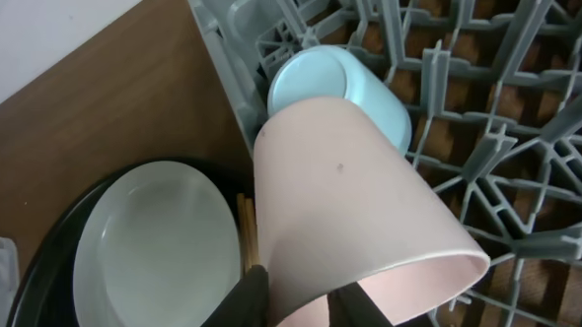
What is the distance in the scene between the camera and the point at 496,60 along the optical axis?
8.24 inches

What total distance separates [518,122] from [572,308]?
4.69 inches

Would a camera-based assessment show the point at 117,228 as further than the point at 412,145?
Yes

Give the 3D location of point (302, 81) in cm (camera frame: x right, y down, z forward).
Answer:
(0.6, -4.5, 17.7)

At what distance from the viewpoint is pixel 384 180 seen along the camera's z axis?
100 mm

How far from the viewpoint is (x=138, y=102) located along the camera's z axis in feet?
1.25

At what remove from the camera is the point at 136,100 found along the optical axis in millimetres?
381

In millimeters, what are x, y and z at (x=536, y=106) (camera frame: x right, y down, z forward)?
(167, -39, 213)

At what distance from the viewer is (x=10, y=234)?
404 mm

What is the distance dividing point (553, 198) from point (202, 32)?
252 mm

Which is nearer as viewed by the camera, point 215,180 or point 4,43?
point 215,180

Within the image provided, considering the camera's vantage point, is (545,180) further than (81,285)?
No

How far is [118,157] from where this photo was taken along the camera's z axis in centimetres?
36.8

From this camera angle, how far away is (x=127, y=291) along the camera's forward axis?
1.015 ft

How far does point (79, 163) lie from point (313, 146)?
380 mm

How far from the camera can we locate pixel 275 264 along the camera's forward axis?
94 millimetres

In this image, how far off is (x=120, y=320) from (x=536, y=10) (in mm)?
391
